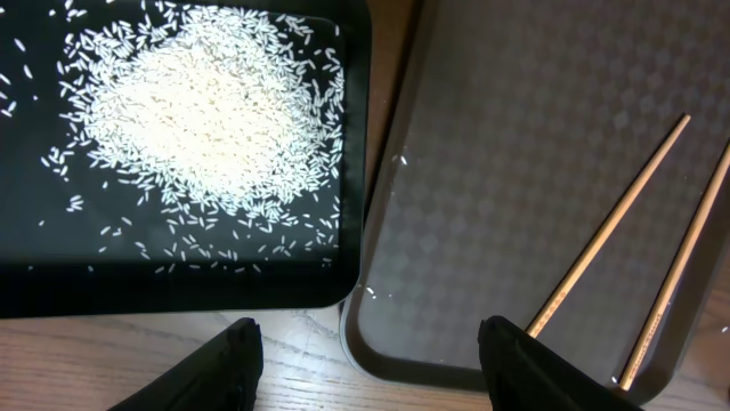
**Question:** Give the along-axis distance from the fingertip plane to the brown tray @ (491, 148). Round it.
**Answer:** 19 cm

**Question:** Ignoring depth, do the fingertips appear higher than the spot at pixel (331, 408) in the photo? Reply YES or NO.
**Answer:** YES

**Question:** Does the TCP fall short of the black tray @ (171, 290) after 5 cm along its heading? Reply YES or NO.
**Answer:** YES

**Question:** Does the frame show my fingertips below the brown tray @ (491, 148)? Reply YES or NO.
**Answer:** YES

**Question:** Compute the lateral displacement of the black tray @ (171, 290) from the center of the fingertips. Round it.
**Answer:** Left 12 cm

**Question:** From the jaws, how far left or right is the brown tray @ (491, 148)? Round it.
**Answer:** Right 9 cm

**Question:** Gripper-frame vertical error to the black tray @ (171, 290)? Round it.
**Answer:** Down 8 cm

